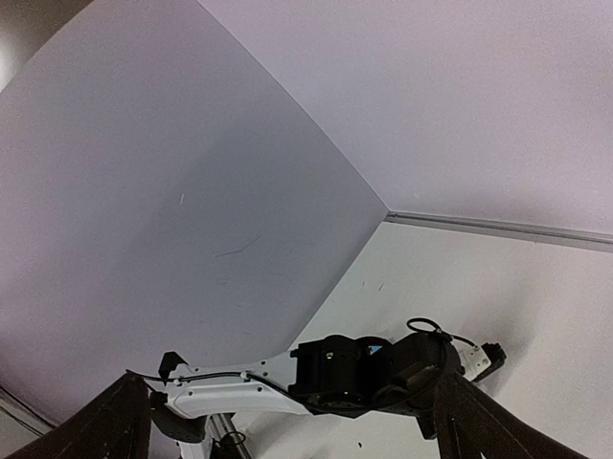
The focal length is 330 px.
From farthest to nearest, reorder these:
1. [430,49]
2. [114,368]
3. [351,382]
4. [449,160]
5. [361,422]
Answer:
[114,368] > [449,160] > [361,422] > [430,49] > [351,382]

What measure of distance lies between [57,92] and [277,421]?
0.901m

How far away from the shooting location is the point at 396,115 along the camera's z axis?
61.4 centimetres

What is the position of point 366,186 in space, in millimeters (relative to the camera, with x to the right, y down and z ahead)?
(191, -124, 924)

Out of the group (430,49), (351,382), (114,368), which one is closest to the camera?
(351,382)

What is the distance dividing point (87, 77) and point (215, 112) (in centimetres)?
32.0

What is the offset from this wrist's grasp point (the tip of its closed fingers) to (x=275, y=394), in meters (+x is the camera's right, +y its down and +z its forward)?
(-0.028, 0.122, 0.225)

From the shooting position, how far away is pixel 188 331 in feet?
2.431

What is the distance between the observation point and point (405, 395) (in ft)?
1.023

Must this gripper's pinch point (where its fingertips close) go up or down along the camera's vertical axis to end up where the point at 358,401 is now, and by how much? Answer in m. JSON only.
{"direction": "down", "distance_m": 0.123}

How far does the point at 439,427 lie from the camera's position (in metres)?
0.082

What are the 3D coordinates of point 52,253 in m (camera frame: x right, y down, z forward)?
(-0.545, 0.052, 0.587)

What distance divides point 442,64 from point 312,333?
677 mm

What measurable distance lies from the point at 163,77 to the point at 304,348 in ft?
2.142

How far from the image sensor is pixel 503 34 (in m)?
0.323

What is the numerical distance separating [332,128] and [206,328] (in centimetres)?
58.9

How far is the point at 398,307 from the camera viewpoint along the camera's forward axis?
0.678 m

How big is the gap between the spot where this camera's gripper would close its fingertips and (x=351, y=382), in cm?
24.0

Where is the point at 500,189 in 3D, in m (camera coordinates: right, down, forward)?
(0.393, -0.079, 0.561)

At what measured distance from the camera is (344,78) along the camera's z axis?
626 millimetres

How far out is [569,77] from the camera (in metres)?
0.295

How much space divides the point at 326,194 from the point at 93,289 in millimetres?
625

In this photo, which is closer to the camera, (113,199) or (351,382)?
(351,382)

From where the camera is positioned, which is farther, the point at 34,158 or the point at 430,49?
the point at 34,158

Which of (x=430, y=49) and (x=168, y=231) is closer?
(x=430, y=49)

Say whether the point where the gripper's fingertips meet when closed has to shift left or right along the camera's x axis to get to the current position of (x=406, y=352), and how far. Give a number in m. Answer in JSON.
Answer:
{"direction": "right", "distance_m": 0.105}

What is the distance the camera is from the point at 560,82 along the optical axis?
31.1 centimetres
